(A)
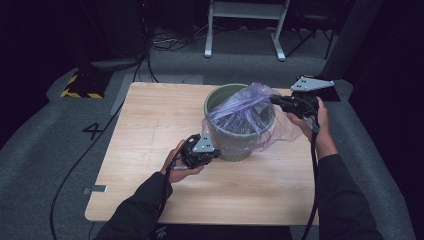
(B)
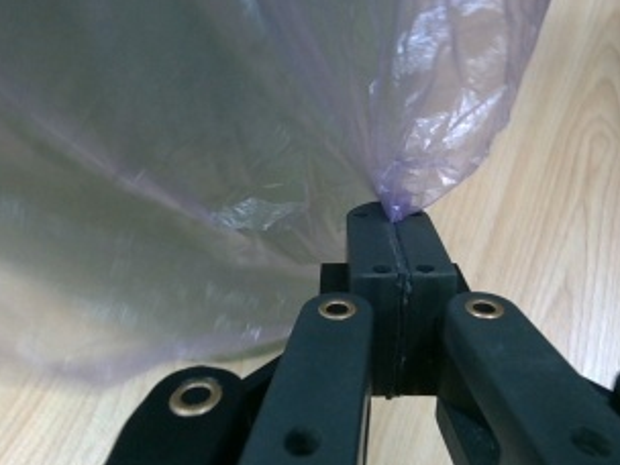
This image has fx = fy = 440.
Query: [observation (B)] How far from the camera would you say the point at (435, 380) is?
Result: About 8.6 centimetres from the camera.
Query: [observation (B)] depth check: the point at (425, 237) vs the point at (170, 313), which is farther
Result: I think the point at (170, 313).
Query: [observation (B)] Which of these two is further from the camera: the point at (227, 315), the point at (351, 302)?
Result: It would be the point at (227, 315).
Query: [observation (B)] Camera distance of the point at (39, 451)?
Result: About 19.8 centimetres from the camera.
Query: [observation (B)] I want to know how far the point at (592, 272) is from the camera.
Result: 19.3 centimetres, roughly.
